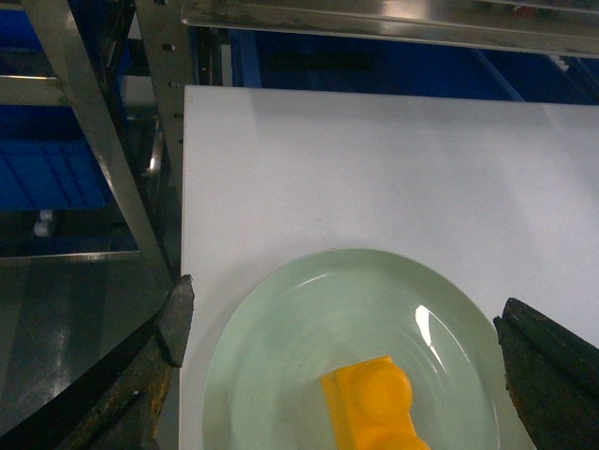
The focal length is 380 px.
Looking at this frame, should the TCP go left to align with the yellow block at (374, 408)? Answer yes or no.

No

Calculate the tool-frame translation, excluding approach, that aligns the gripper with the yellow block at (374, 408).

Right 2.0 centimeters / down 7.6 centimeters

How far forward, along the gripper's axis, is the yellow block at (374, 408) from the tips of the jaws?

2.6 centimeters

